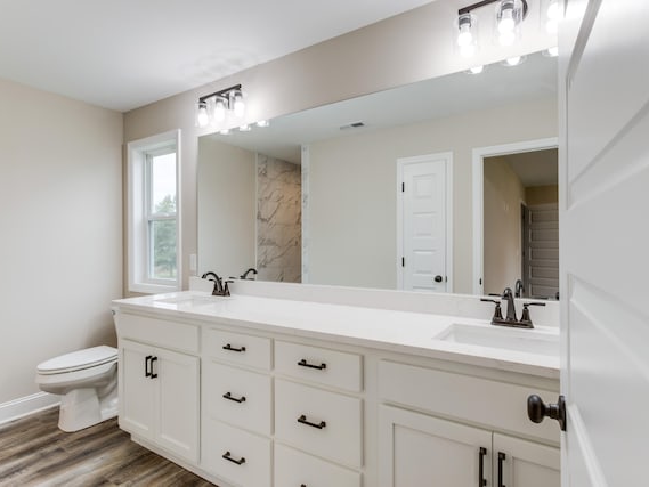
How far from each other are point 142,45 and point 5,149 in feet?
4.35

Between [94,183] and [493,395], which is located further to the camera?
[94,183]

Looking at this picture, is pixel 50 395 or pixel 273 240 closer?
pixel 273 240

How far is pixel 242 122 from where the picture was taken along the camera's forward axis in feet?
7.99

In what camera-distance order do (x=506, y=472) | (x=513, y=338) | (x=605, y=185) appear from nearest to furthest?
(x=605, y=185) → (x=506, y=472) → (x=513, y=338)

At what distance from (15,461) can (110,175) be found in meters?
2.10

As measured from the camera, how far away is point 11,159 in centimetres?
261

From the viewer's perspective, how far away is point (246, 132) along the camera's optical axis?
2.46 meters

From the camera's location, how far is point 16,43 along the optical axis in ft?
7.03

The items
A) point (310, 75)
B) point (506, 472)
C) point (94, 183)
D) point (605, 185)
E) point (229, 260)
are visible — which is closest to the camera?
point (605, 185)

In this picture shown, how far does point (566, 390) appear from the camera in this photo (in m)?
0.67

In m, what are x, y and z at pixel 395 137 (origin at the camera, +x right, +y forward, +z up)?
(0.37, 1.85, 0.55)

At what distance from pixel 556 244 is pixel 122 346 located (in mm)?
2369

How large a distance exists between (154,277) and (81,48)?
1729 millimetres

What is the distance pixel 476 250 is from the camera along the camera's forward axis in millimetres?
1632

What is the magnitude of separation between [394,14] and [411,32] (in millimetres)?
138

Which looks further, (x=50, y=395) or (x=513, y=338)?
(x=50, y=395)

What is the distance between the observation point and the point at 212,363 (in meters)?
1.76

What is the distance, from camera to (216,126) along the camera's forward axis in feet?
8.44

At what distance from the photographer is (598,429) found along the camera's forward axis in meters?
0.44

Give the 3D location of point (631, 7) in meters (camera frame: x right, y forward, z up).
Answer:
(0.28, 0.31, 0.22)

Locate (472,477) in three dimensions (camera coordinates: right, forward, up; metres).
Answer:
(0.46, 1.09, -0.73)

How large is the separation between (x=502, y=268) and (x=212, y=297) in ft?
5.92
